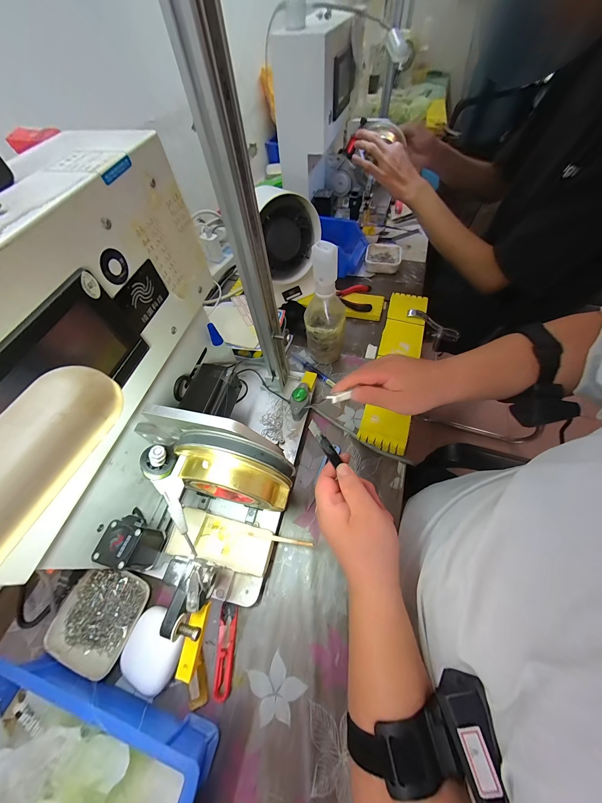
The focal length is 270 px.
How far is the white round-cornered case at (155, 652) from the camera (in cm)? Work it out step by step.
Endpoints: (165, 609), (129, 685)
Real size ≈ 9.5 cm
Size in pixels = √((165 - 129)² + (685 - 609)²) = 84 px
Distance = focal length × real size / size in pixels = 270 × 9.5 / 84 = 30.5 cm
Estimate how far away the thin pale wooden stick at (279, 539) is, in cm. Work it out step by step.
Endpoints: (247, 531), (313, 546)
Real size ≈ 8.3 cm
Size in pixels = √((313 - 247)² + (546 - 531)²) = 68 px
Distance = focal length × real size / size in pixels = 270 × 8.3 / 68 = 33.0 cm
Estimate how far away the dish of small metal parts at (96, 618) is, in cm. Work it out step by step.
Endpoints: (128, 571), (74, 673)
Real size ≈ 14.1 cm
Size in pixels = √((128 - 74)² + (673 - 571)²) = 115 px
Distance = focal length × real size / size in pixels = 270 × 14.1 / 115 = 33.1 cm
